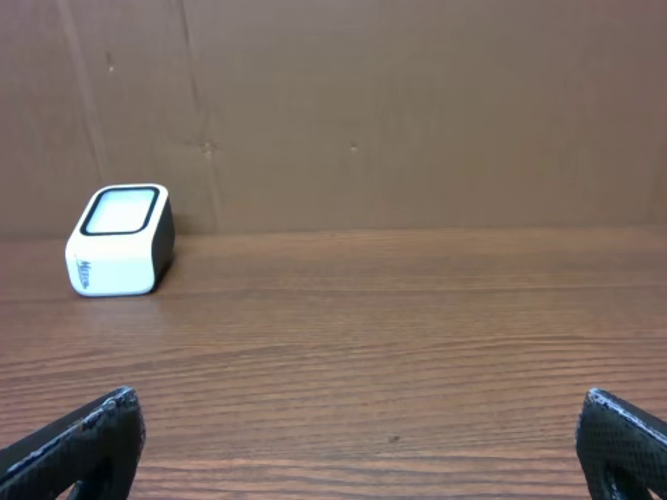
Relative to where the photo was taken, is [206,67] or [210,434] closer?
[210,434]

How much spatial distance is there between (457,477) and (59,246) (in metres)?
0.59

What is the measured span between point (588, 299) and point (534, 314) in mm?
73

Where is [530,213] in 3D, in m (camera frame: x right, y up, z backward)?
(0.285, 0.053, -0.636)

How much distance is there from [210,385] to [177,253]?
272mm

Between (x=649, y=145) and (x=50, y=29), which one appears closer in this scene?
(x=50, y=29)

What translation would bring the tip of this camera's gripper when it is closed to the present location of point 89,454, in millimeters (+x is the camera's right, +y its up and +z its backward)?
(-47, -1, 15)

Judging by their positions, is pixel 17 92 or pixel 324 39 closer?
pixel 324 39

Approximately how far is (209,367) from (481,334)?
24.6 centimetres

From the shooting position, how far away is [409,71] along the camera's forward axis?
0.56 meters

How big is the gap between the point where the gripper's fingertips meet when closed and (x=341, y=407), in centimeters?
25.9

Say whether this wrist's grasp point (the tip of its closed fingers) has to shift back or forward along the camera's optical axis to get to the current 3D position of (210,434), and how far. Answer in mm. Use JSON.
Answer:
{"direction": "forward", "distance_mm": 230}

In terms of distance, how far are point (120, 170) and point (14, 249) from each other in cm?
18.0

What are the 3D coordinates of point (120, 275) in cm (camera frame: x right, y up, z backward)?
(-22.7, -2.7, -49.3)

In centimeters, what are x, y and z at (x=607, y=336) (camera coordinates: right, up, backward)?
(25.3, -8.0, -40.0)

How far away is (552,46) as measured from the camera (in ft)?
1.76

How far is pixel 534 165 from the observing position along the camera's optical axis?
1.983ft

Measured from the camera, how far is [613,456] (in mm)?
79

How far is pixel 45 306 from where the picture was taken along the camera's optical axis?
19.39 inches

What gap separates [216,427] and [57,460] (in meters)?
0.28

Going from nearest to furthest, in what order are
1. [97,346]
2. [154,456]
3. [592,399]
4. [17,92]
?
[592,399]
[154,456]
[97,346]
[17,92]

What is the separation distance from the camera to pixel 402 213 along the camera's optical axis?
0.64 metres

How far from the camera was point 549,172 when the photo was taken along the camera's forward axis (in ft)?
2.00

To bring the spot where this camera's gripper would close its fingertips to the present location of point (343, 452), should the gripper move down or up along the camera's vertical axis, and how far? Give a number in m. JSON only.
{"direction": "down", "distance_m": 0.102}

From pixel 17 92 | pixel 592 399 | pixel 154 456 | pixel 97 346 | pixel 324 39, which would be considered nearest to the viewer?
pixel 592 399

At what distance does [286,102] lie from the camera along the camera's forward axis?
0.58 m

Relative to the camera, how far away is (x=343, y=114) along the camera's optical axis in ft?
1.91
